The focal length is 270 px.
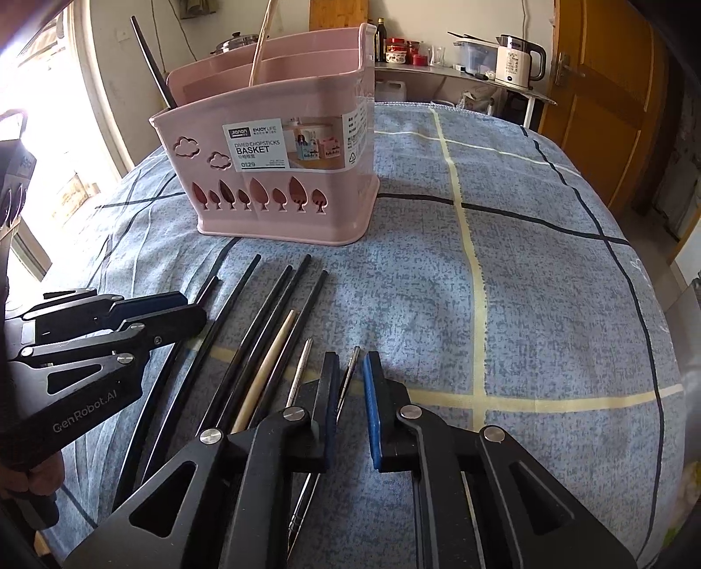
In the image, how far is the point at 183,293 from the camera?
6.35 inches

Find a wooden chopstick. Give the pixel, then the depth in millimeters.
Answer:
(269, 367), 127 millimeters

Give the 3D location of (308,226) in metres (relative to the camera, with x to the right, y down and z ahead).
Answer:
(-0.027, -0.045, 0.176)

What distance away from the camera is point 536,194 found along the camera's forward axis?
0.208 m

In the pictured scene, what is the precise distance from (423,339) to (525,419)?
0.069 metres

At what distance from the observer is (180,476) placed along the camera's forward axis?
0.164ft

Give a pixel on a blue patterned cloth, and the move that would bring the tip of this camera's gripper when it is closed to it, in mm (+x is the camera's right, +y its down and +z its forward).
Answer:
[525,285], offset (112, -42, 16)

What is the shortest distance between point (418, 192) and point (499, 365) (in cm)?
15.2

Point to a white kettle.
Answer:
(517, 61)

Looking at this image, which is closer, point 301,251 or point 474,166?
point 301,251

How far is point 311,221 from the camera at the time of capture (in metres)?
0.174

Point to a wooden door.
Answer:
[609, 88]

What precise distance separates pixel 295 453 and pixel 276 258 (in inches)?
5.14

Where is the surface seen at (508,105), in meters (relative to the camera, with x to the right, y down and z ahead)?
(0.838, -0.992, 0.964)

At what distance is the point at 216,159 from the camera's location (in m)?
0.142

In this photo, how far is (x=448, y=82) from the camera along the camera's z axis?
1006 mm

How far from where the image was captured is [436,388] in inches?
4.56

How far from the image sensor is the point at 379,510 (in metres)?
0.085

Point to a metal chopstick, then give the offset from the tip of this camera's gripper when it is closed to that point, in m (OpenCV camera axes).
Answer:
(348, 376), offset (-0.001, 0.002, -0.006)

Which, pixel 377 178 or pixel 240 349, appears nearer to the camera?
pixel 240 349

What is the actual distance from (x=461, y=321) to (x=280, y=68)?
0.189m

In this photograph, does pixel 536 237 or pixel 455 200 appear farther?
pixel 455 200
